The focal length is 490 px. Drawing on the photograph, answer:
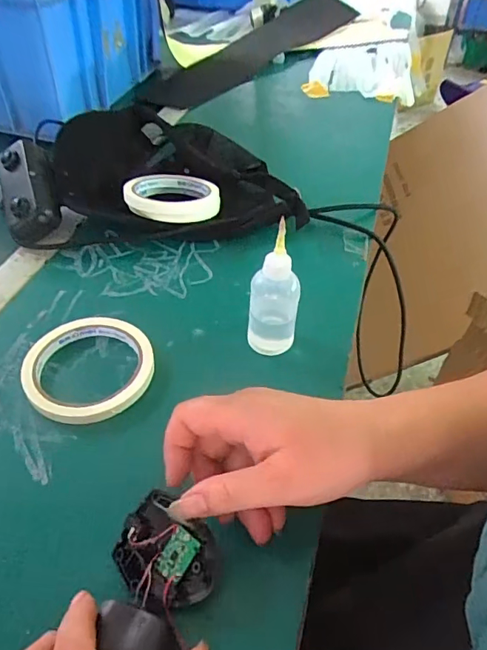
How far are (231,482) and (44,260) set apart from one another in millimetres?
316

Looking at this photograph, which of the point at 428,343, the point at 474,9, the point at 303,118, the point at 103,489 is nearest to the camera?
the point at 103,489

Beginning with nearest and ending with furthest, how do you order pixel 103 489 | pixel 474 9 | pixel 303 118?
pixel 103 489, pixel 303 118, pixel 474 9

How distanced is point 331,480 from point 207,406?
0.08 m

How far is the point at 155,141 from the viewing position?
571mm

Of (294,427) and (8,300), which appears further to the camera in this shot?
(8,300)

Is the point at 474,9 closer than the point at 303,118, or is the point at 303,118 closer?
the point at 303,118

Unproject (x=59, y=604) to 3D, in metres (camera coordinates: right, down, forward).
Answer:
(-0.100, 0.152, 0.266)

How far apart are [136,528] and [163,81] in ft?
2.47

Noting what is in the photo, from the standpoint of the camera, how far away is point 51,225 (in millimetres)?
472

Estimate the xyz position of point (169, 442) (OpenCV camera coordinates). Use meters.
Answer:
(-0.044, 0.069, 0.289)

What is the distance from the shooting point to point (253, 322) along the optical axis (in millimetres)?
391

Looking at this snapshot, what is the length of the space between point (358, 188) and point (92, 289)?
2.231ft

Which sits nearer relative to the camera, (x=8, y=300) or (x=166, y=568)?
(x=166, y=568)

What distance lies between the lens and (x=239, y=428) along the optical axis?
27.1cm

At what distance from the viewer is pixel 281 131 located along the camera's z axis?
0.79m

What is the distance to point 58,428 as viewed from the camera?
0.34m

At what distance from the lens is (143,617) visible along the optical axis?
24.6 cm

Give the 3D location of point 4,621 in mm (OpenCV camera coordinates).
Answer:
(-127, 158, 260)

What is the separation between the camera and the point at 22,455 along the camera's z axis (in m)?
0.33

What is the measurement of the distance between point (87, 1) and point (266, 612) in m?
0.72

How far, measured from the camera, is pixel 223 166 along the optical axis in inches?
21.03

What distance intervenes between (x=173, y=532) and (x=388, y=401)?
0.14 m
